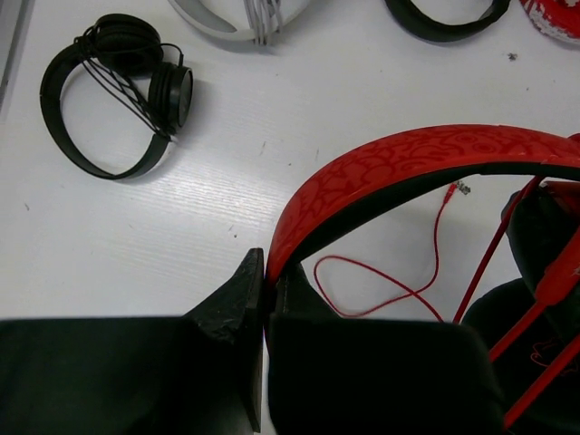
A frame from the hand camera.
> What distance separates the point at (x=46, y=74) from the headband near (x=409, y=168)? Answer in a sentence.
The straight-line distance between the point at (x=46, y=74) and the headband near (x=409, y=168) is 44.2 cm.
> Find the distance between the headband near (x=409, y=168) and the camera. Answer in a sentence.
The distance from the camera to the headband near (x=409, y=168) comes out to 9.3 cm.
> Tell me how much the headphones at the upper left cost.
I can't tell their price from the photo.
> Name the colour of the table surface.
The table surface is white.
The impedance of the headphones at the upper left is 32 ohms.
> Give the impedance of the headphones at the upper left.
Their impedance is 32 ohms.
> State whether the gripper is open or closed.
Closed or nearly closed.
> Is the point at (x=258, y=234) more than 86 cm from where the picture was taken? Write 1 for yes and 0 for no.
0
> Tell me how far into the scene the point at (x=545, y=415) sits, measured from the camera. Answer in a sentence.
Along the camera's viewing axis, the point at (x=545, y=415) is 14.8 cm out.
